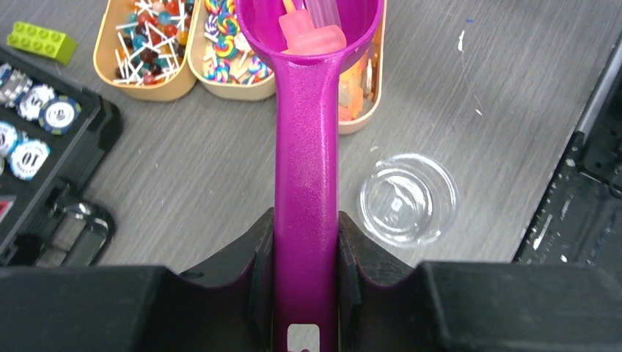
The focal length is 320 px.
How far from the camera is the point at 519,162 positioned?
1.109 ft

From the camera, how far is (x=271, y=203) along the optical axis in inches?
13.34

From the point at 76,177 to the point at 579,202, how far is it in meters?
0.523

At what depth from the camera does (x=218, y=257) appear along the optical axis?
87mm

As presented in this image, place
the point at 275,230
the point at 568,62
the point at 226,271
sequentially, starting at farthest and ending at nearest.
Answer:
the point at 568,62
the point at 275,230
the point at 226,271

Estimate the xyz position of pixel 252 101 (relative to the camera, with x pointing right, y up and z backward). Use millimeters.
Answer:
(-66, 88, -363)

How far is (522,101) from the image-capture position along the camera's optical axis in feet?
1.151

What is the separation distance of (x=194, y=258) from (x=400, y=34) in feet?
1.125

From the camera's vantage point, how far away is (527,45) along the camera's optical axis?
364 millimetres

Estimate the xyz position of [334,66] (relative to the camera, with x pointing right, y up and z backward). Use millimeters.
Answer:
(9, 40, -114)

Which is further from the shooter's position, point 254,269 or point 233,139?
point 233,139

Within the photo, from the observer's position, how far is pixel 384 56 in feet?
1.210

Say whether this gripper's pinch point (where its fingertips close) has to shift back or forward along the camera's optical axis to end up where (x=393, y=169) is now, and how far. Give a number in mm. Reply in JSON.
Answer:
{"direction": "forward", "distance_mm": 192}

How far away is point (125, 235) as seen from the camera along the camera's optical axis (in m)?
0.337

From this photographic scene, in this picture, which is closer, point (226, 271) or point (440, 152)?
point (226, 271)

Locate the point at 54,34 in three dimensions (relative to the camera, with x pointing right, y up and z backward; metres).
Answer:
(-0.298, 0.167, -0.365)

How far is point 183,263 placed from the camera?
12.98 inches

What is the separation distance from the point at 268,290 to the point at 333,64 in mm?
79

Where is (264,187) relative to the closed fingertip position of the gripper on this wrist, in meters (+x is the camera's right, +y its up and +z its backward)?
(-0.047, 0.008, -0.193)

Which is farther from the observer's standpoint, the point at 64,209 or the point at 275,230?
the point at 64,209

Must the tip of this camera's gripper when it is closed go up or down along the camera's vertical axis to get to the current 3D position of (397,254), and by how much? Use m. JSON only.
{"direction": "down", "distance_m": 0.060}

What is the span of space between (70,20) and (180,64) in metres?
0.176

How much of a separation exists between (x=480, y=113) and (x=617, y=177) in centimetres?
14.7

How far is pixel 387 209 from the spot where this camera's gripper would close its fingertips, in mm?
202

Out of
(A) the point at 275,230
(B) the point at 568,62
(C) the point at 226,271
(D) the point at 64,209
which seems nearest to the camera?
(C) the point at 226,271

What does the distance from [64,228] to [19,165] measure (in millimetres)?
74

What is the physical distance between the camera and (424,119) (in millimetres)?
351
